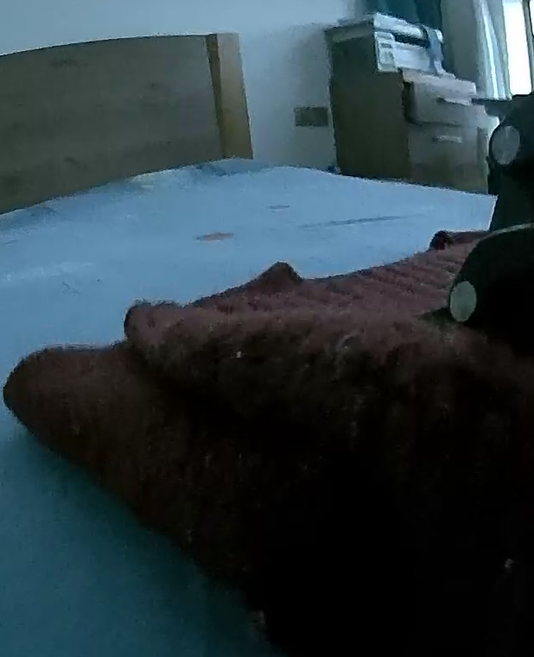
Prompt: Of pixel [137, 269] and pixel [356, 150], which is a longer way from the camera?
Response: pixel [356, 150]

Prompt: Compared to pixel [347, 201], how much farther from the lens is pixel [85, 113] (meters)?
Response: approximately 0.63m

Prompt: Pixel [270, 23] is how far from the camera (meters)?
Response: approximately 1.85m

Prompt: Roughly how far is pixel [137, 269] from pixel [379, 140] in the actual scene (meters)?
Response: approximately 1.69m

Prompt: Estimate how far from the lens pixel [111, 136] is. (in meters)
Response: approximately 1.59m

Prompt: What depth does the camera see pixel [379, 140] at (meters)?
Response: approximately 1.95m

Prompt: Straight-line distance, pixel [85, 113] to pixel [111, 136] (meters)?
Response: approximately 0.12m

